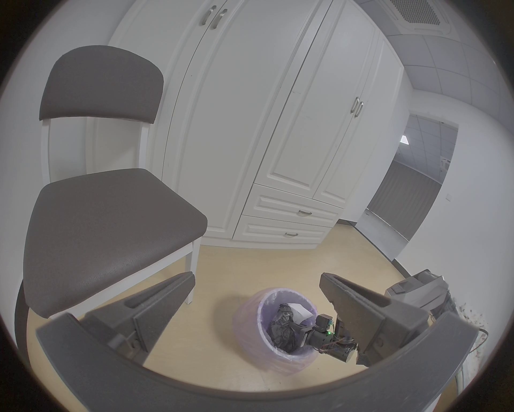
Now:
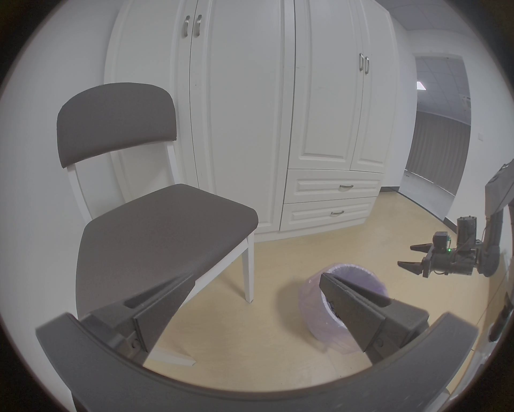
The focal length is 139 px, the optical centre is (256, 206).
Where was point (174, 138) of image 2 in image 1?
[152, 122]
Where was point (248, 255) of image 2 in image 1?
[192, 259]
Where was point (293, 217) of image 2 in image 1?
[248, 229]
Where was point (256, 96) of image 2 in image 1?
[244, 106]
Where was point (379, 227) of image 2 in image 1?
[328, 255]
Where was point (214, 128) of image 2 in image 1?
[194, 124]
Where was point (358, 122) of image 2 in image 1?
[332, 158]
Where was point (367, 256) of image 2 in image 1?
[311, 280]
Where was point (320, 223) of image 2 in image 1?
[272, 240]
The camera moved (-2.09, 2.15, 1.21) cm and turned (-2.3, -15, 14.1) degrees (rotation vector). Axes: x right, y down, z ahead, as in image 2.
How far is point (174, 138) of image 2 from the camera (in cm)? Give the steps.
Same point in image 1: (152, 122)
Lens distortion: too large to triangulate
Estimated depth ≈ 41.8 cm
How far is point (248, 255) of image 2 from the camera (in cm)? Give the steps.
Same point in image 1: (192, 259)
Lens distortion: too large to triangulate
Estimated depth ≈ 35.5 cm
